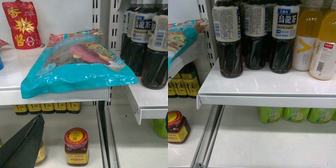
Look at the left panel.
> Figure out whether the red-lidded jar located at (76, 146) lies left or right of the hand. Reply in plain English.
From the hand's current position, the red-lidded jar located at (76, 146) is to the left.
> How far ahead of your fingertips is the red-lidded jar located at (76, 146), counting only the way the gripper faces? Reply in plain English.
The approach depth from the fingertips to the red-lidded jar located at (76, 146) is about 199 mm.
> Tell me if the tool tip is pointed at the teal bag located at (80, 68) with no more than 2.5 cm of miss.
no
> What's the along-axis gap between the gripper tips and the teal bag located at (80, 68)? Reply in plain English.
Moving straight along its axis, the tool tip reaches the level of the teal bag located at (80, 68) after 176 mm.
